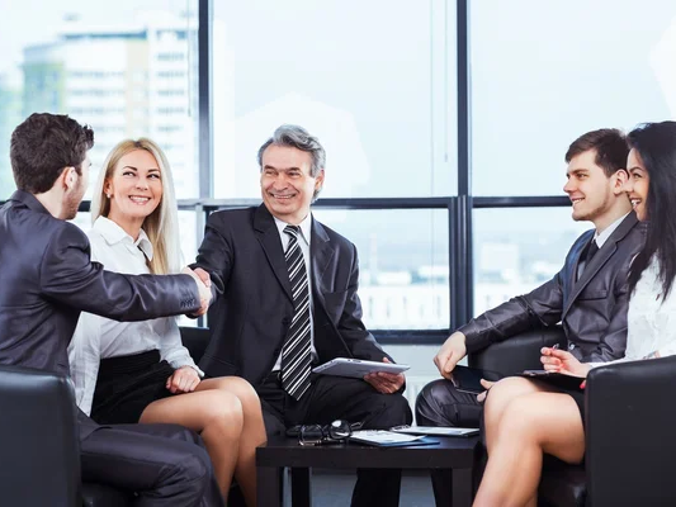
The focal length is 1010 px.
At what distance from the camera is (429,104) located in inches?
210

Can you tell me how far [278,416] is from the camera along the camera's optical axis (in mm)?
3675

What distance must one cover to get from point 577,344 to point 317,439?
3.88 ft

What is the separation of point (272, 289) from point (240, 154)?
1759 millimetres

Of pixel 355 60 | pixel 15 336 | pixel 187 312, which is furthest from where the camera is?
pixel 355 60

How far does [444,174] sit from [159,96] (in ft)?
5.26

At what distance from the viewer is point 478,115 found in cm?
530

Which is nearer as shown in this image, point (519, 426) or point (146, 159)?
point (519, 426)

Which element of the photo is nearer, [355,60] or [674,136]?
[674,136]

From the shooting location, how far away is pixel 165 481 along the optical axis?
259 centimetres

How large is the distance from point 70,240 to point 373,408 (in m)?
1.48

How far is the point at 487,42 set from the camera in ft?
17.3

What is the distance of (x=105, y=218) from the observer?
3368 millimetres

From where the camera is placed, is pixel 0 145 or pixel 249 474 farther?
pixel 0 145

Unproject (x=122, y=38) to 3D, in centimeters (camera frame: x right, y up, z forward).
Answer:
(-117, 117, 553)

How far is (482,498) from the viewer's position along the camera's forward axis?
2749 millimetres

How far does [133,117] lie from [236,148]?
1.98 ft

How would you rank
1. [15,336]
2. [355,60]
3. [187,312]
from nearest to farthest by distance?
[15,336], [187,312], [355,60]

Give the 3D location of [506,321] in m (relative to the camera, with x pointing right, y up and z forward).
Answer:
(0.65, -0.26, 3.92)

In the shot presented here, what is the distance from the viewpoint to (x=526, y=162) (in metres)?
5.28

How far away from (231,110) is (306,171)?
1.60m

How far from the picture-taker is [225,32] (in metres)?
5.44

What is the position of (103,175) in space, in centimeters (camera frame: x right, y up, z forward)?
(-79, 26, 342)
